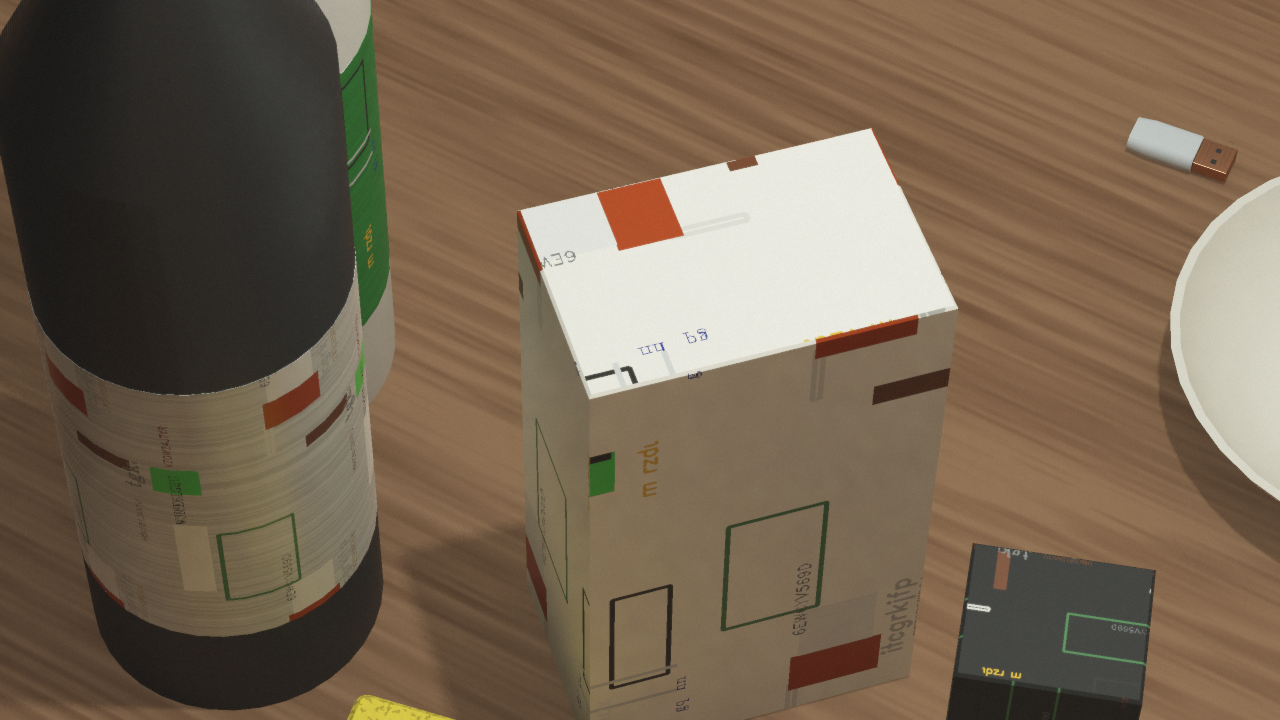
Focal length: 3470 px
(1) What distance separates the box at (731, 432) from the camera? Don't use digits.
Solution: ninety-one centimetres
(2) Between the plug at (1181, 149) and the surface at (815, 185), which is at greater depth?
Solution: the plug at (1181, 149)
(3) Compared with the surface at (1161, 266), is the surface at (617, 583) closer to the camera? True or false?
Solution: true
(4) What distance is there between the plug at (1181, 149) and the box at (731, 432)? Don't use digits.
Solution: thirty-one centimetres
(5) How far does the camera sit from the surface at (251, 526)? Don't use digits.
Solution: ninety-six centimetres
